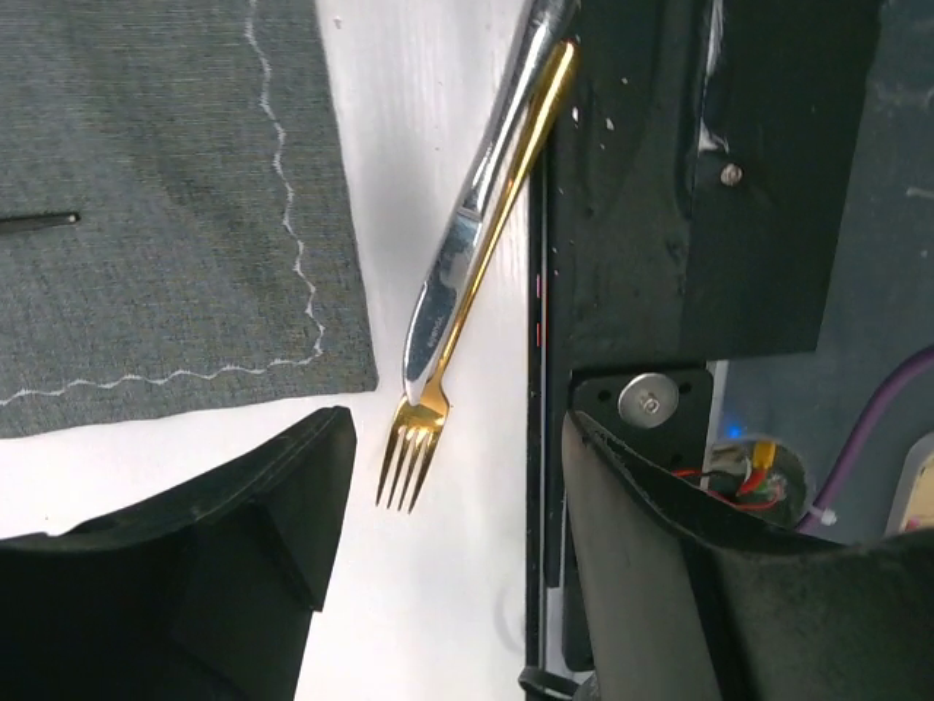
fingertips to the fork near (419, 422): 0.13 m.
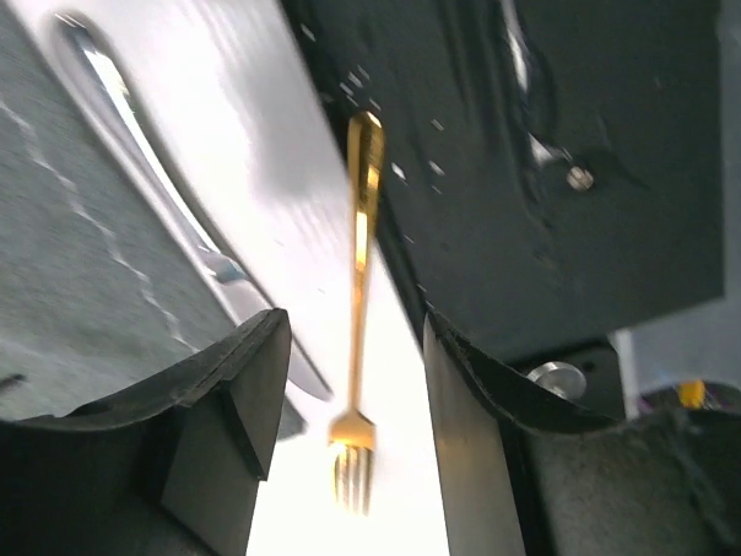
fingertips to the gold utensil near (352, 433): 0.13 m.
